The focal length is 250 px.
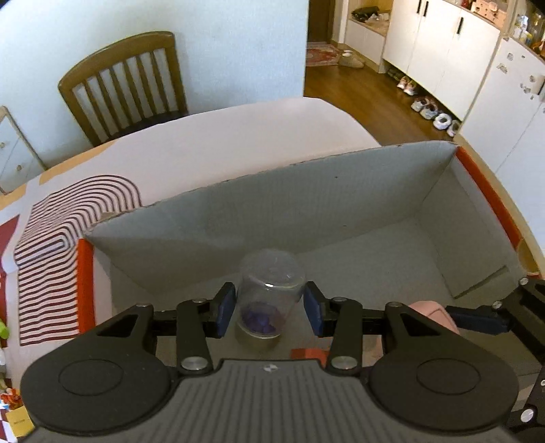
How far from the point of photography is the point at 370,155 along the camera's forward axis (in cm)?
15.2

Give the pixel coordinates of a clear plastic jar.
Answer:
(269, 293)

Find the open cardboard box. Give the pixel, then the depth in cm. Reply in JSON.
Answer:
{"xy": [307, 211], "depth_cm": 18.1}

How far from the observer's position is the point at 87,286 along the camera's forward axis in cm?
11.1

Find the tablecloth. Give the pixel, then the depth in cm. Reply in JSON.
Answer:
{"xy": [58, 239], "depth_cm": 22.8}

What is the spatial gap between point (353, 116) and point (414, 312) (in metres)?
1.770

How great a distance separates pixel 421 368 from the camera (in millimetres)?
51

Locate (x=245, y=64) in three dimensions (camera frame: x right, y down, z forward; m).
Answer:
(-0.102, -0.668, 0.890)

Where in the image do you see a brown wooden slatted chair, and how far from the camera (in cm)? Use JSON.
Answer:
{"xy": [126, 82], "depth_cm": 74.2}

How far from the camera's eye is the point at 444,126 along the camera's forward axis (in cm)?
147.6

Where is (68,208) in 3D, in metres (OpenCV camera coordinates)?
(-0.264, -0.025, 0.257)

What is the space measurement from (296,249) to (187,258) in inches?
3.67

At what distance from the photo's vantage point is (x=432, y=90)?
1.471 metres

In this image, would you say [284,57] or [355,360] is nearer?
[355,360]

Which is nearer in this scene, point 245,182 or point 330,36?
point 245,182

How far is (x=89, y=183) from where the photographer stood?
0.920ft

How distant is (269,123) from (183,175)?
138mm

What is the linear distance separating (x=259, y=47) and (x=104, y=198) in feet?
2.999

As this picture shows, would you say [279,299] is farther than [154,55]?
No

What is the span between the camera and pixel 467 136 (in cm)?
131.6

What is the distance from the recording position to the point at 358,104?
1.660 m
